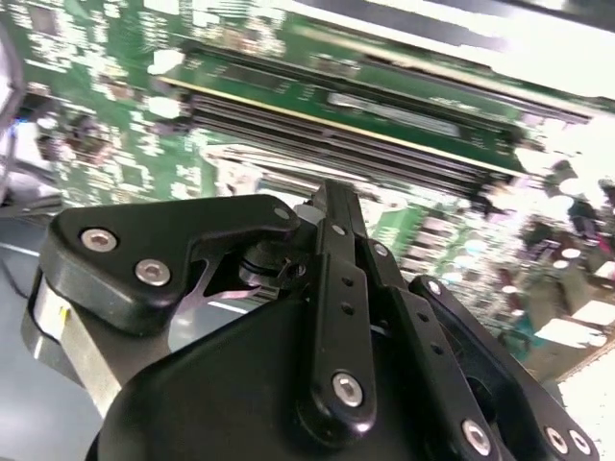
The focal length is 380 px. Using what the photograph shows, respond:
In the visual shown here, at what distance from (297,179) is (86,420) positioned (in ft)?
0.570

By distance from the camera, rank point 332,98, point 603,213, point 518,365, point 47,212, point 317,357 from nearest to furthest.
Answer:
point 317,357 < point 518,365 < point 332,98 < point 603,213 < point 47,212

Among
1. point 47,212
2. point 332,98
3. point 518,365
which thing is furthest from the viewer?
point 47,212

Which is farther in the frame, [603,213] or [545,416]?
[603,213]

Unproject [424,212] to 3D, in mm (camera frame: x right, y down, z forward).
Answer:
(59, -8, 190)

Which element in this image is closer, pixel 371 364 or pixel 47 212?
pixel 371 364

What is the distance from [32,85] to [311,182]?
14.2 centimetres

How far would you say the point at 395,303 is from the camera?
0.305ft

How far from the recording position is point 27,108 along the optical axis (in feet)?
0.580

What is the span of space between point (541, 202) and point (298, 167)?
113 millimetres

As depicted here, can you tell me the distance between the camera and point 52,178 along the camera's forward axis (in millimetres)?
245

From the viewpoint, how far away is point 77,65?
0.170m

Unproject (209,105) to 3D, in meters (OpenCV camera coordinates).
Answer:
(-0.042, -0.054, 0.166)

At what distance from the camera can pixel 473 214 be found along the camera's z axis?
18.5 cm

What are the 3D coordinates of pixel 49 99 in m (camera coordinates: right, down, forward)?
(-0.126, -0.063, 0.185)

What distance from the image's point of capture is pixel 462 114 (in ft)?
0.499

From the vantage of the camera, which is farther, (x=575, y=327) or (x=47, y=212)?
(x=47, y=212)

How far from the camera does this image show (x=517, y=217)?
0.181 metres

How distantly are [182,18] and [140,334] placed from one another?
12.9cm

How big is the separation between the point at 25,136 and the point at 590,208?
0.302m

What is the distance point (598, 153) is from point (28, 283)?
32.5 centimetres

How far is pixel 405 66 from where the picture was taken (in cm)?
14.4

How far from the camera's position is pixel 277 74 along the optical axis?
148 millimetres
